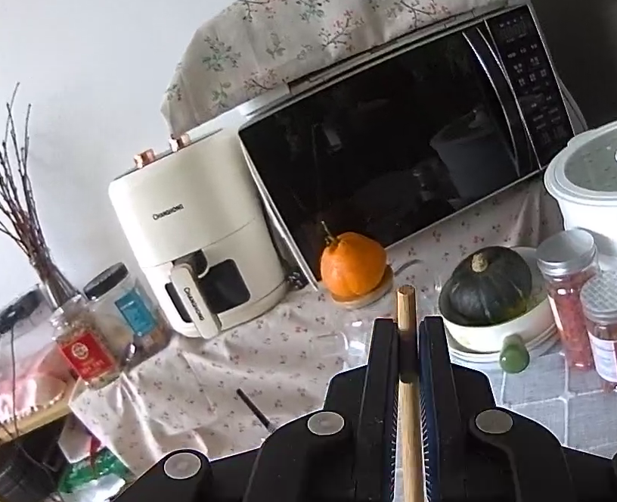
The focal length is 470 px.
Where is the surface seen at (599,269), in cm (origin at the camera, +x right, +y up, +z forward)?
(26.2, -2.1, 36.6)

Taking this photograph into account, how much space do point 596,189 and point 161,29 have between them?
838 millimetres

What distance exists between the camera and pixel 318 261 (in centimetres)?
65.3

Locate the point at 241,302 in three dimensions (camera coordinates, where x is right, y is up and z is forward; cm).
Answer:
(-10.7, -8.1, 73.2)

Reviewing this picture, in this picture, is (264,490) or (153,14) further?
(153,14)

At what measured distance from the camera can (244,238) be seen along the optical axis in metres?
0.72

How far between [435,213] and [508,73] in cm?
22.6

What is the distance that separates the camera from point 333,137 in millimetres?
598

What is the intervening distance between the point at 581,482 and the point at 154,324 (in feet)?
2.59

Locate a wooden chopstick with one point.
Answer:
(412, 453)

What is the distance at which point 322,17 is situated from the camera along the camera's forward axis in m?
0.53

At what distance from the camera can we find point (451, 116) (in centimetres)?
59.3

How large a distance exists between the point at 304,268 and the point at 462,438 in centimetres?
57.7

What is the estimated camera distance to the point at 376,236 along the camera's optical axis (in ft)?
2.13

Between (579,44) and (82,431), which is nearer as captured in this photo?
(579,44)

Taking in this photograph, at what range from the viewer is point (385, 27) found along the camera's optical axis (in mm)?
540

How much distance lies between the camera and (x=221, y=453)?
75.6 cm

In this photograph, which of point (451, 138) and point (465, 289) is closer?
point (465, 289)
